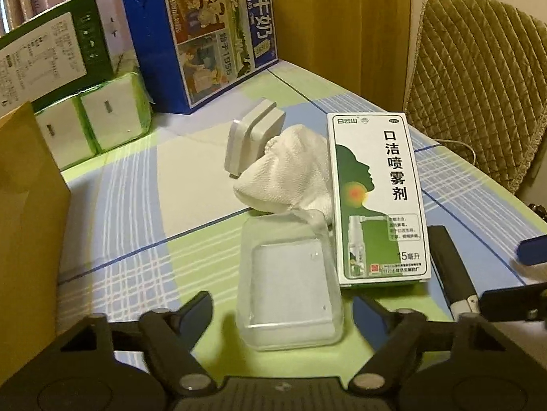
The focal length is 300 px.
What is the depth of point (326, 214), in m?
0.218
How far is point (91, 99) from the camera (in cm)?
30.0
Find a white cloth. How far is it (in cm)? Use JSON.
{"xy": [291, 176], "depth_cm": 21.1}
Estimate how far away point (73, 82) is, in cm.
27.8
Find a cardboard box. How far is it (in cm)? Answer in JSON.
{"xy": [202, 29], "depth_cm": 36.0}
